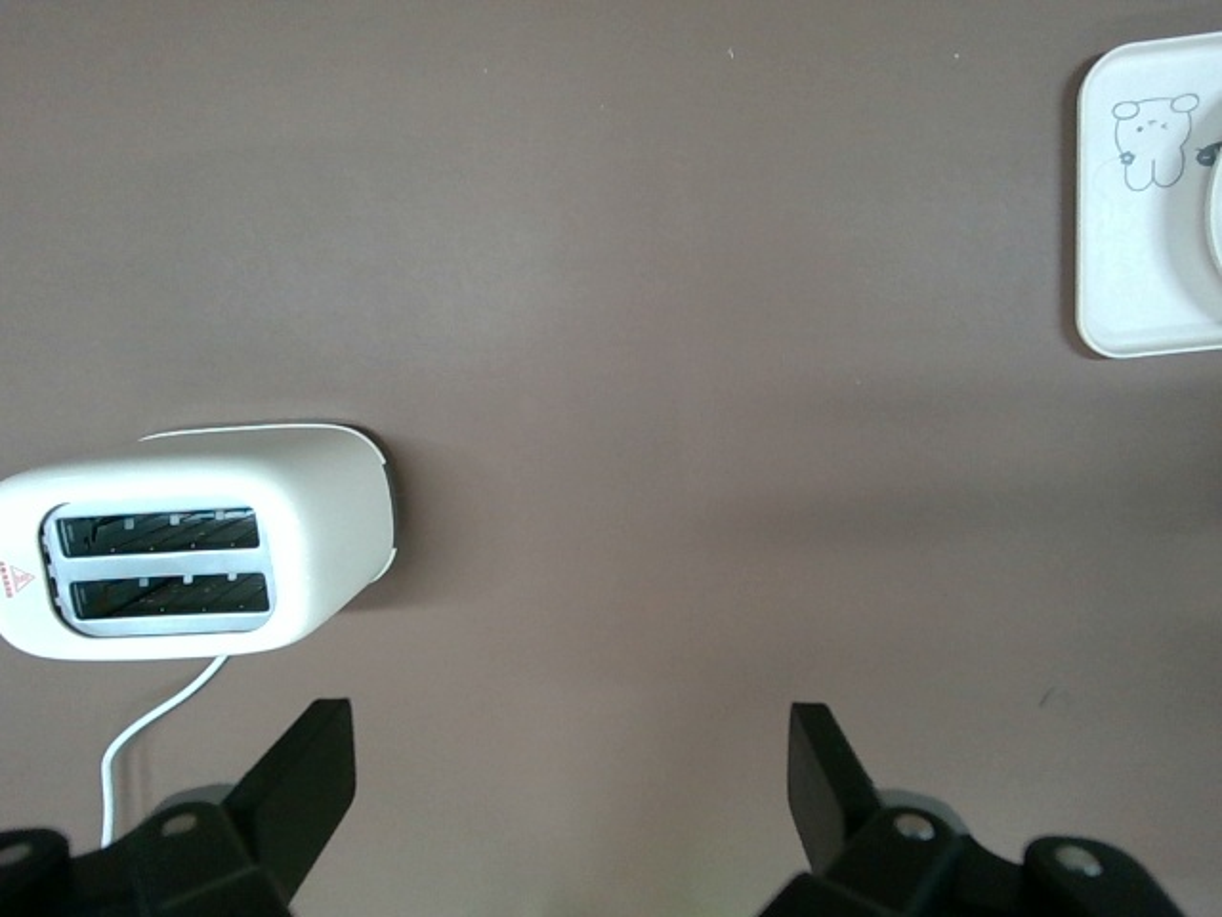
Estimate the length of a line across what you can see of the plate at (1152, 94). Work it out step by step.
True size ≈ 22.2 cm
Edge pixels: (1149, 42), (1149, 354)
Size in the image = 354 - 42 = 312 px
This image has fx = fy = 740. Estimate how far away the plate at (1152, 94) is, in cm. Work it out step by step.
Distance = focal length × true size / size in the image = 740 × 22.2 / 312 = 52.7 cm
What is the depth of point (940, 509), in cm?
59.6
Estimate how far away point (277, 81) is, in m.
0.55
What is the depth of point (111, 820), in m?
0.66
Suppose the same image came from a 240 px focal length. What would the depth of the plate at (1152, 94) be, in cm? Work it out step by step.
Distance = focal length × true size / size in the image = 240 × 22.2 / 312 = 17.1 cm
